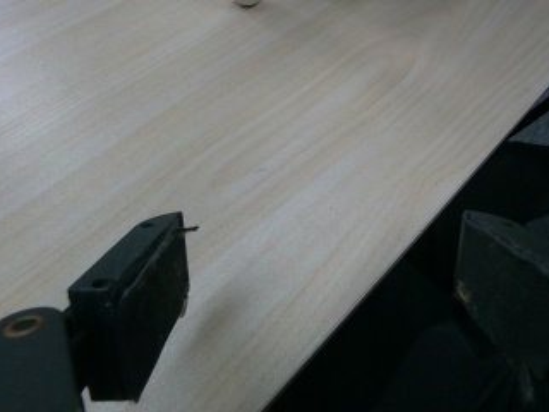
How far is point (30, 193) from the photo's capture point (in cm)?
13.7

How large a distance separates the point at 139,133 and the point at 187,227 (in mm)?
49

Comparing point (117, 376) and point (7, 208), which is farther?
point (7, 208)

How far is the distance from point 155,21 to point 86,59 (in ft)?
0.128

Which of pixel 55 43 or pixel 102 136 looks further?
pixel 55 43

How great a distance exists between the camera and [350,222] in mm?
128

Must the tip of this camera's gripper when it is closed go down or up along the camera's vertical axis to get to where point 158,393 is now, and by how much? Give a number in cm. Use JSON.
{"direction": "down", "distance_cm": 4.5}

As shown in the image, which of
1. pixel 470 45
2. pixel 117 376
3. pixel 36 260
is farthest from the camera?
pixel 470 45

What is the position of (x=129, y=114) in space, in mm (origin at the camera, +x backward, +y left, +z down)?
(-157, 60, -38)

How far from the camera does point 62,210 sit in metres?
0.133

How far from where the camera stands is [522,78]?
0.529ft

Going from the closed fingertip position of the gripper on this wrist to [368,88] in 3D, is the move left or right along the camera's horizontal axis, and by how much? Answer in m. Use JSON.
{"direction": "right", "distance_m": 0.025}

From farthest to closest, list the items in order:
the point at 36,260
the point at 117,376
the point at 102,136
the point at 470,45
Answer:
the point at 470,45, the point at 102,136, the point at 36,260, the point at 117,376

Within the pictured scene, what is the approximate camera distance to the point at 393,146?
0.473 ft

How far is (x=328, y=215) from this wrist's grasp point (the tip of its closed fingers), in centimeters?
1.8

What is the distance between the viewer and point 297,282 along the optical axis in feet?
0.383

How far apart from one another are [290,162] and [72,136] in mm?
88

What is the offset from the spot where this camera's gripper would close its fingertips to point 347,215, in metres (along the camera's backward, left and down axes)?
(-0.018, -0.010, -0.003)

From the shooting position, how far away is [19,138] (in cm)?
15.2

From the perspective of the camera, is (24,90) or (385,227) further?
(24,90)

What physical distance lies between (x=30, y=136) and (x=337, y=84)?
128 millimetres

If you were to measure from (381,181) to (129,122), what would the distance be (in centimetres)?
10.4

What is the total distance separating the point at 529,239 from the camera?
0.248 feet

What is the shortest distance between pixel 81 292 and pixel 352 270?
0.079m

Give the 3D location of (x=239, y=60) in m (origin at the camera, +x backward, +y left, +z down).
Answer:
(-0.172, 0.016, -0.067)

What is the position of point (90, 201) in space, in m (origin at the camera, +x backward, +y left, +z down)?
(-0.135, 0.065, -0.002)

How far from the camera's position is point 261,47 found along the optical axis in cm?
17.6
